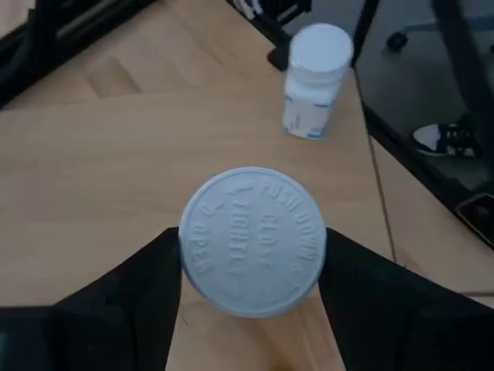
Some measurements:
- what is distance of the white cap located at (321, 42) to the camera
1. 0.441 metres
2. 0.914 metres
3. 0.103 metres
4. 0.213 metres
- 4. 0.213 metres
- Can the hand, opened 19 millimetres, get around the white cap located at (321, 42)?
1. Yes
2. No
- 2. No
